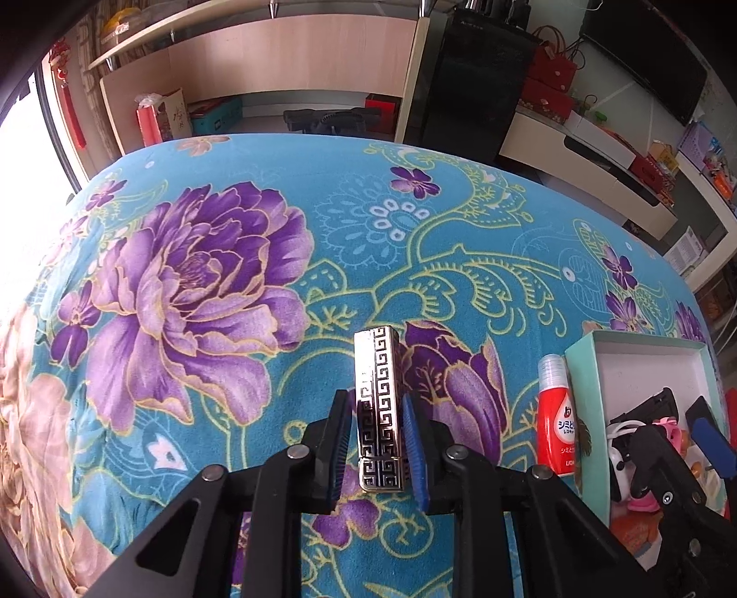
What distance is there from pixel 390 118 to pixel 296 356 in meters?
1.286

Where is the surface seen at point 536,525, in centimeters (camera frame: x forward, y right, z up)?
(4.6, 3.9, -4.8)

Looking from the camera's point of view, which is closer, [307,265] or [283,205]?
[307,265]

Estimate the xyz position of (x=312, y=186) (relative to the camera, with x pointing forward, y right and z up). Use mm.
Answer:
(211, -51, 114)

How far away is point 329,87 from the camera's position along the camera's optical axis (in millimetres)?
921

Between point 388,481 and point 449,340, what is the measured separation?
0.288ft

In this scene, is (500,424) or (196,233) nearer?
(500,424)

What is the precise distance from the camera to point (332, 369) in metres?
0.146

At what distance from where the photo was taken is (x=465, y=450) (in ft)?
0.244

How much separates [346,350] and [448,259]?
97 mm

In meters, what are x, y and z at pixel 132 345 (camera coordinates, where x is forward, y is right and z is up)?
(0.131, -0.154, -0.014)

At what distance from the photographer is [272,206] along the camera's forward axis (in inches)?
7.75

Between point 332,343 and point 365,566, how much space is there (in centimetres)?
12.0

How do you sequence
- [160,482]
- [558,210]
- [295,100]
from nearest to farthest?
1. [160,482]
2. [558,210]
3. [295,100]

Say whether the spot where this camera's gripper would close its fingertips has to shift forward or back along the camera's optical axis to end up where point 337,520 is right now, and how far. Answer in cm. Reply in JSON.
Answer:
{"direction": "back", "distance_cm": 2.1}

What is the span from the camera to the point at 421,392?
146 millimetres

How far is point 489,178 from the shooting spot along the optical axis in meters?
0.247

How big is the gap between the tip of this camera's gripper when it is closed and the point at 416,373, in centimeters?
3.2

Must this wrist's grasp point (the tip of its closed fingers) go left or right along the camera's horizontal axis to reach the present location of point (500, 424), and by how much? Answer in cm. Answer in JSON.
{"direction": "right", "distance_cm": 7.2}

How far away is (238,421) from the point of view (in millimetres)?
125

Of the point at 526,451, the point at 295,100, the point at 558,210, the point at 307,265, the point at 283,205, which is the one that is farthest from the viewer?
the point at 295,100

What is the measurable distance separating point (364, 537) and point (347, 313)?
122mm

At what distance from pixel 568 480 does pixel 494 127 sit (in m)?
1.201

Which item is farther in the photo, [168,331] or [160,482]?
[168,331]

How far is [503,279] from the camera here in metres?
0.188

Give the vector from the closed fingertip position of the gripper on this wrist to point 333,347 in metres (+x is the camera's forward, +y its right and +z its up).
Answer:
(0.021, -0.022, 0.022)

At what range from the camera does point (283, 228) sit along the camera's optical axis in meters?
0.187
